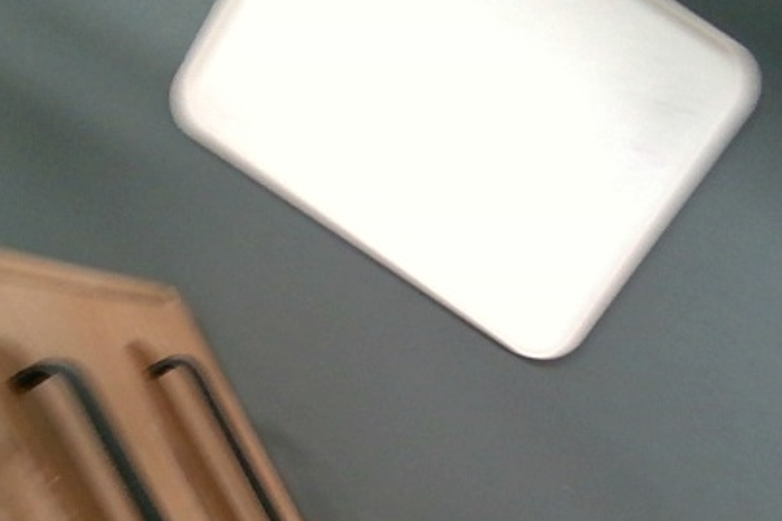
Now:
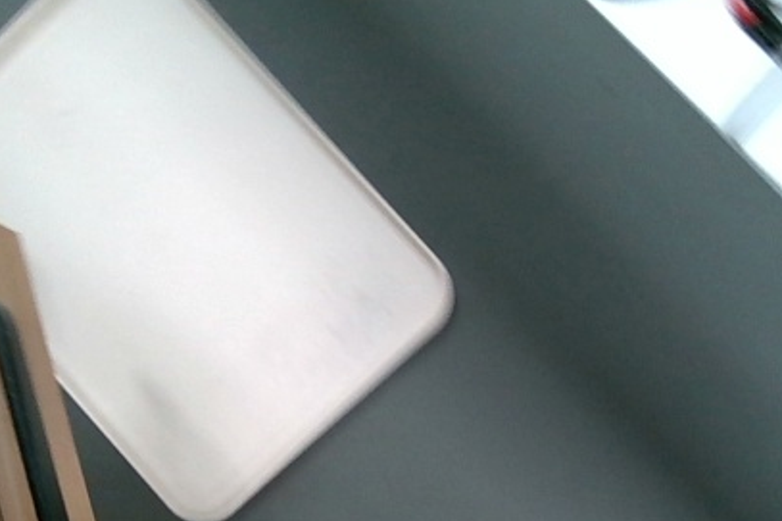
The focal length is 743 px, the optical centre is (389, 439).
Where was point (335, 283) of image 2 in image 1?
[629, 97]
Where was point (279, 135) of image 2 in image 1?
out of view
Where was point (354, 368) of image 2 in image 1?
[665, 175]
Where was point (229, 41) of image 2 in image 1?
out of view
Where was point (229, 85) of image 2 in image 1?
out of view
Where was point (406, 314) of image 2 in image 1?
[708, 108]
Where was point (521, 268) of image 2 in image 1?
out of view
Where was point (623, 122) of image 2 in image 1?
out of view
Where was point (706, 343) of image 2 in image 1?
out of view
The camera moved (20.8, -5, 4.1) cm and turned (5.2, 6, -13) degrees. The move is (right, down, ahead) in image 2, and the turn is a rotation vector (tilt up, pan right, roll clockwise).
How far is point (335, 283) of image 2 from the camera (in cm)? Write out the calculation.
In image 1: (629, 97)
Lens distortion: small
Corrected for the turn = (629, 97) rotated by (-5.2, -6, 13) degrees = (598, 234)
Shift in x = 598 - 335 = 263 px
Pixels from centre = 598 - 389 = 209 px
Depth = (focal length · move right - pixels from centre · move ahead) / shift = (743 · 20.8 - 209 · 4.1) / 263 = (15454.4 - 856.9) / 263 = 14597.5 / 263 = 55.5 cm
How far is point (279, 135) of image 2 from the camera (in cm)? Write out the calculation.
In image 1: out of view, so can't triangulate
Depth ≈ 54.9 cm
